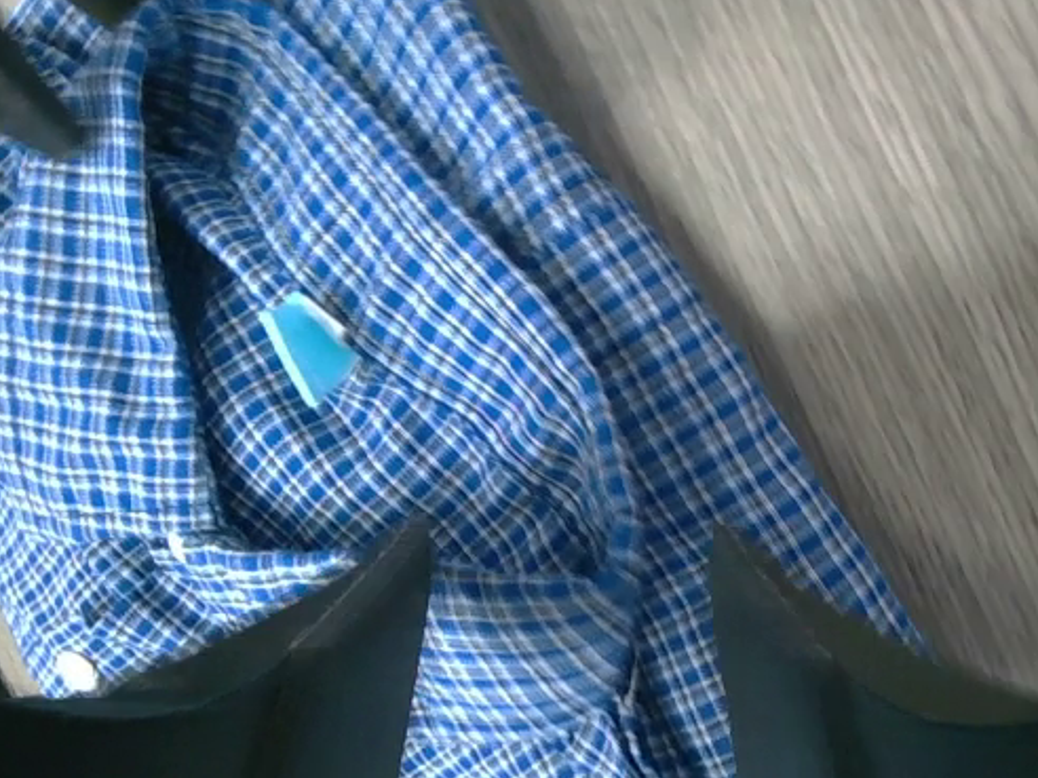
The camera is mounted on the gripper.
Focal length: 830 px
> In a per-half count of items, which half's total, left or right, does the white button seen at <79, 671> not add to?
right
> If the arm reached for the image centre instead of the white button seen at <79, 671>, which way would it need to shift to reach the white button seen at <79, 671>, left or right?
left
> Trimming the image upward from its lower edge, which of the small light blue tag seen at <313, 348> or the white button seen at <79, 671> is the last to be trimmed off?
the small light blue tag
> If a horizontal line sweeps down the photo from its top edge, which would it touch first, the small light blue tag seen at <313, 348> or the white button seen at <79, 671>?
the small light blue tag
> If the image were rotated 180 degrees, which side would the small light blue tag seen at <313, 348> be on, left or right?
right
